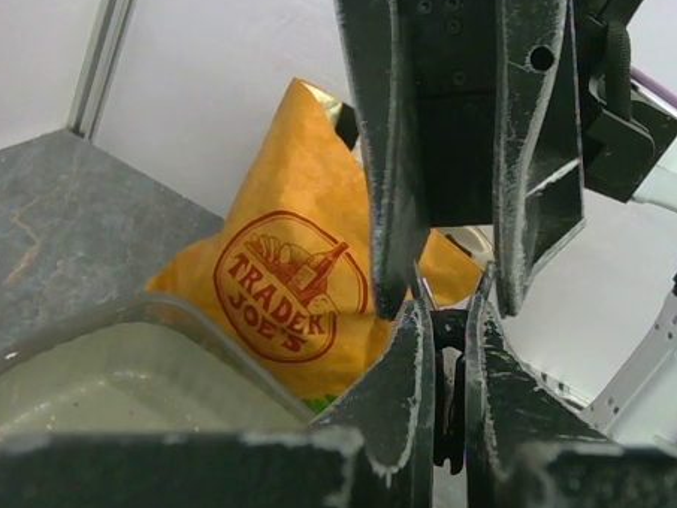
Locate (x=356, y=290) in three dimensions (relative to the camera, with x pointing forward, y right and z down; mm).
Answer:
(632, 20, 35)

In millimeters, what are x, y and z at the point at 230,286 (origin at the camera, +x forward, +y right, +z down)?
(663, -101, 31)

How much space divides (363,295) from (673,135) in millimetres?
357

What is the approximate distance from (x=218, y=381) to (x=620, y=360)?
1.958 ft

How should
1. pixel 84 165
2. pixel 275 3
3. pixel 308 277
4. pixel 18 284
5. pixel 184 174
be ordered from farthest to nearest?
pixel 184 174 → pixel 84 165 → pixel 275 3 → pixel 18 284 → pixel 308 277

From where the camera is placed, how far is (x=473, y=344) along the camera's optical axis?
110 mm

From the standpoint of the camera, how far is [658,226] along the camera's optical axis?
814 millimetres

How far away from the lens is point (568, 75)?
209mm

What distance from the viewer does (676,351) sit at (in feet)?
1.655

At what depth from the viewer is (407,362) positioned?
0.103m

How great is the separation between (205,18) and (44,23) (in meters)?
0.185

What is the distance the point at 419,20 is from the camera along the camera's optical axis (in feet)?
0.736

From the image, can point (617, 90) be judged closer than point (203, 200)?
Yes

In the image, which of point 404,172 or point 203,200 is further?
point 203,200

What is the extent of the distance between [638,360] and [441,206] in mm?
391

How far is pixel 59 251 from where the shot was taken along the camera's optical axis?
770 millimetres

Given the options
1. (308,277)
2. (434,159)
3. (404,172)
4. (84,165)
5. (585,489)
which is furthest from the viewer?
(84,165)

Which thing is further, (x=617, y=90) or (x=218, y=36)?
(x=218, y=36)

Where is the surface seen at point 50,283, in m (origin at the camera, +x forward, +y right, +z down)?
(0.729, -0.290, 0.029)

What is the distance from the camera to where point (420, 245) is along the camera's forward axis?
219 mm

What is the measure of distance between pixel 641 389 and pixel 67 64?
81.1 cm

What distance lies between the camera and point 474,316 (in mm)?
127

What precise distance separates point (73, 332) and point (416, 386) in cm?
52.9
